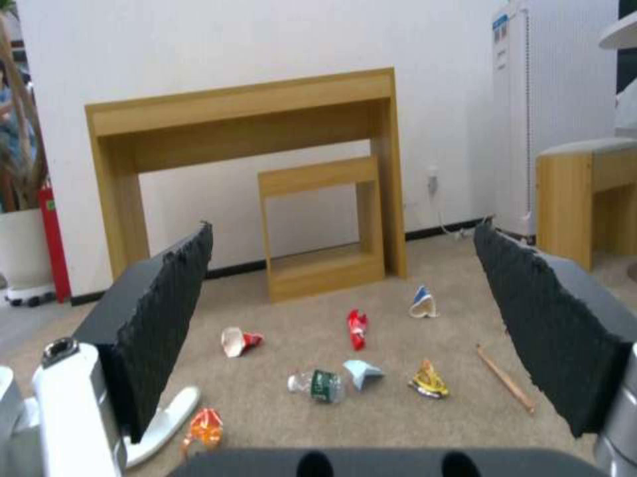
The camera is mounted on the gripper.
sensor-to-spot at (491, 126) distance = 7.6 ft.
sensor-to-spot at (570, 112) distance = 5.7 ft.
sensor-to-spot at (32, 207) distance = 7.2 ft.
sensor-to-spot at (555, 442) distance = 2.1 ft.
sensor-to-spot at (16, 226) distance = 6.7 ft.
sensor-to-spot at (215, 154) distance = 5.8 ft.
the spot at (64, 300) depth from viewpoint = 6.9 ft.
